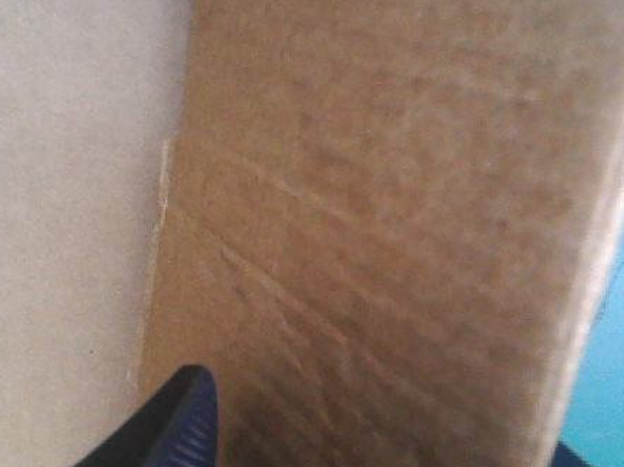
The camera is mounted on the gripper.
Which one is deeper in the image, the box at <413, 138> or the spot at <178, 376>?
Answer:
The spot at <178, 376>.
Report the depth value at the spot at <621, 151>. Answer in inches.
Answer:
2.7 in.
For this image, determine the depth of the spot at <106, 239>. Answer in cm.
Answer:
17.7 cm.
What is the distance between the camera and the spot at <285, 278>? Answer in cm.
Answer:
11.8 cm.
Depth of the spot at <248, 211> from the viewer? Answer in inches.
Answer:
5.2 in.
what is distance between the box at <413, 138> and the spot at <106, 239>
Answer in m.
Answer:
0.108 m.
